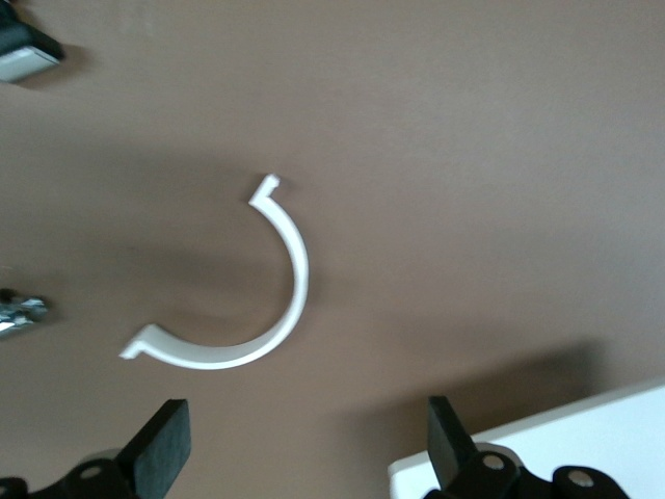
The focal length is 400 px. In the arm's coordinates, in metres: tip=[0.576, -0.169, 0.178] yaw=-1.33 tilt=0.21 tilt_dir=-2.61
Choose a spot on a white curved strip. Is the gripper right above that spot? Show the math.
White curved strip: at (153, 340)
Going straight down, the gripper lands at: (309, 268)
Gap right in the image ≈ -0.135 m
Gap up in the image ≈ -0.059 m
Image right, in the arm's axes = (cos(yaw), sin(yaw)) = (cos(-1.33), sin(-1.33)) = (0.238, -0.971)
Image up, in the arm's axes = (-sin(yaw), cos(yaw)) = (0.971, 0.238)
Move = gap right × image right + gap up × image up = -0.135 × (0.238, -0.971) + (-0.059) × (0.971, 0.238) = (-0.089, 0.117) m
Goal = tip + move = (0.576, -0.169) + (-0.089, 0.117) = (0.487, -0.052) m
Distance to move = √((-0.089)² + 0.117²) = 0.147 m
Lined up (within 0.02 m)? 0.147 ≥ 0.02, so no
